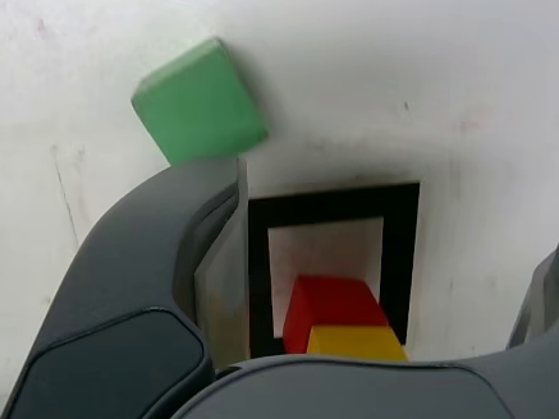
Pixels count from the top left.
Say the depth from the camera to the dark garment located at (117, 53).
I'd need a view that shows the dark garment, and this one doesn't.

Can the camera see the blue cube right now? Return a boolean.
false

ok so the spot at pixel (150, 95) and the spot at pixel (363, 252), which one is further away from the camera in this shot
the spot at pixel (363, 252)

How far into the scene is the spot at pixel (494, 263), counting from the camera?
29.3 centimeters

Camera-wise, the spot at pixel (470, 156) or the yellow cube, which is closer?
the yellow cube

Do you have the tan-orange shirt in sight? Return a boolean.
false

